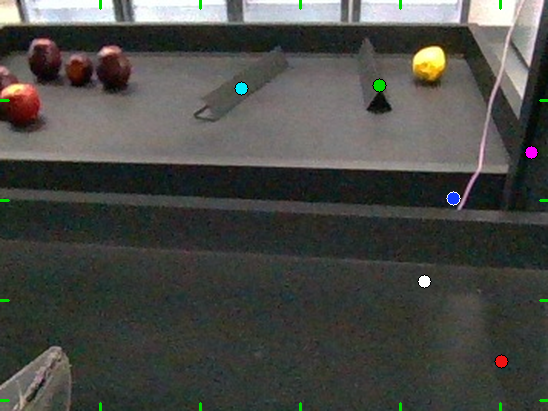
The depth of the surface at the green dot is 1193 millimetres.
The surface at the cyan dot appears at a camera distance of 1272 millimetres.
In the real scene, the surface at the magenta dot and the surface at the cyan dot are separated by 674 millimetres, point to point.
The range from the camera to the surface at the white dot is 761 millimetres.
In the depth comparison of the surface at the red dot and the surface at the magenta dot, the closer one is the surface at the red dot.
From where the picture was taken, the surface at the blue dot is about 850 millimetres away.
